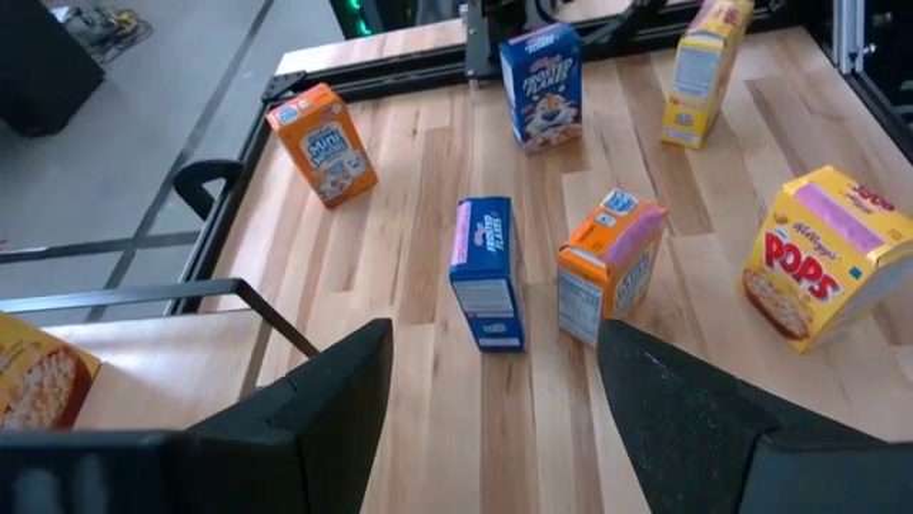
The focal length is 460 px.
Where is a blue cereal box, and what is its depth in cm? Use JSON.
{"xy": [487, 263], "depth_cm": 31.2}
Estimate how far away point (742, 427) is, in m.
0.060
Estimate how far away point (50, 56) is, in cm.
283.1
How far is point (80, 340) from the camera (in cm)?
31.7
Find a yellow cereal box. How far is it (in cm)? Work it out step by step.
Location: (832, 252)
Opposite edges: (774, 204), (873, 304)
Apparent size = √((873 - 774)² + (304 - 204)²) = 141 px
Real size ≈ 8.9 cm
Depth = focal length · real size / apparent size = 460 · 8.9 / 141 = 29.0 cm
